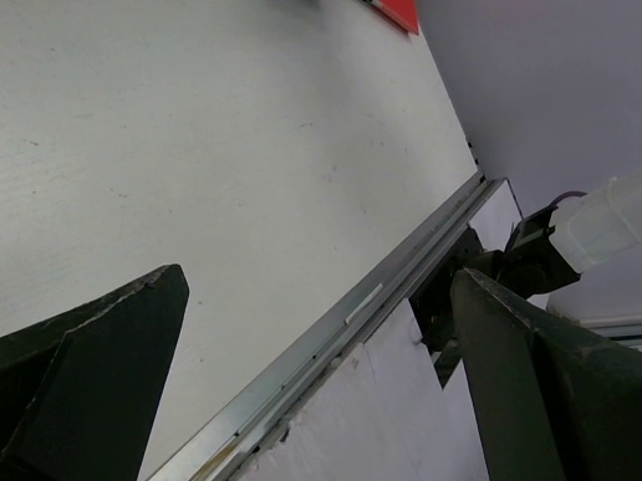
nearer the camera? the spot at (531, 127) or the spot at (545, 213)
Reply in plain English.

The spot at (545, 213) is closer to the camera.

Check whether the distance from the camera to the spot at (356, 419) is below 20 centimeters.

nope

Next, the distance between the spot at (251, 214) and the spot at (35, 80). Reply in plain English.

roughly 17.0 centimeters

